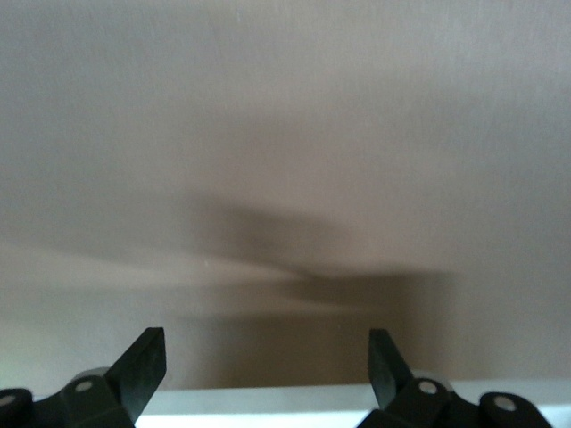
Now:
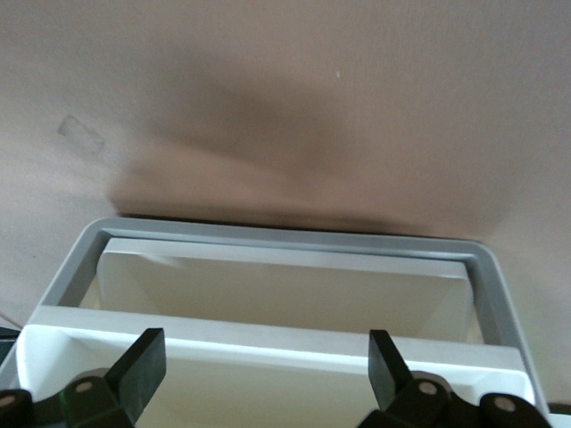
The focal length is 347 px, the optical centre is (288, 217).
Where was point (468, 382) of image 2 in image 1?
out of view
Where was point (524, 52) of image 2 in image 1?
[454, 306]
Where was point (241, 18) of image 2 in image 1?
[273, 303]
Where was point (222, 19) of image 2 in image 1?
[261, 304]
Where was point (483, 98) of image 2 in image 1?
[440, 331]
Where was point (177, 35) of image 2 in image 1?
[232, 314]
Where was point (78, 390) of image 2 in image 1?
on the gripper
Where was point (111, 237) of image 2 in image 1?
out of view
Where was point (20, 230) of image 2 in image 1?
out of view
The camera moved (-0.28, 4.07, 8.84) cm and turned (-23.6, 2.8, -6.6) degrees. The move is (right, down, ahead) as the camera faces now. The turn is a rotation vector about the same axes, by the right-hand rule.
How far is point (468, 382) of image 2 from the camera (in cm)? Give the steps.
Same point in image 1: out of view, so can't triangulate
Depth ≈ 17.0 cm
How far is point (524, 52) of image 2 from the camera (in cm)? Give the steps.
Same point in image 1: (454, 306)
Lens distortion: small
With the camera's turn undone = (454, 306) rotated by (23.6, -2.8, 6.6) degrees = (427, 177)
Shift in y = 177 − 52 = 125 px
Pixels from centre = 177 − 217 = -40 px
Depth = (focal length × move down − pixels from centre × move ahead) ÷ shift = (347 × 4.07 − (-40) × 8.84) ÷ 125 = (1412.29 − (-353.6)) ÷ 125 = 1765.89 ÷ 125 = 14.1 cm
